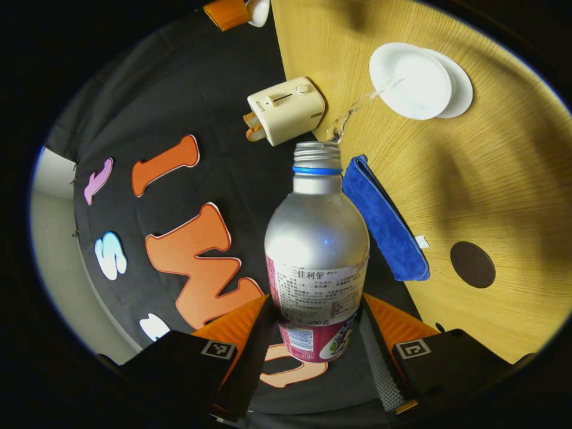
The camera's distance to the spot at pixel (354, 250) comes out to 8.9 centimetres.
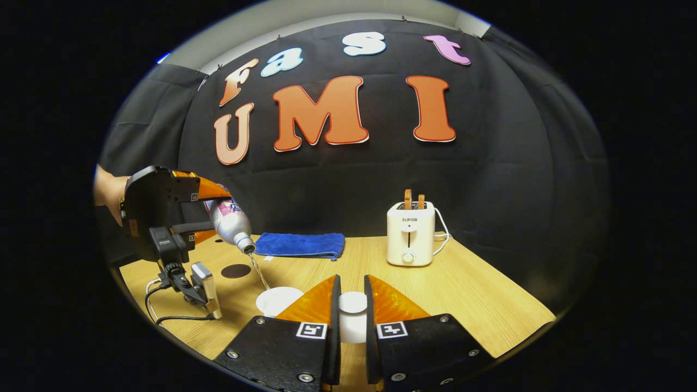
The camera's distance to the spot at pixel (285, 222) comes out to 68.4 centimetres.
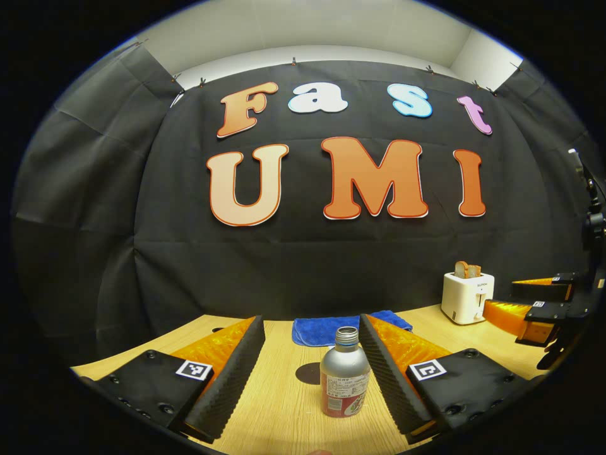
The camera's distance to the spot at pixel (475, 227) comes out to 51.7 centimetres.
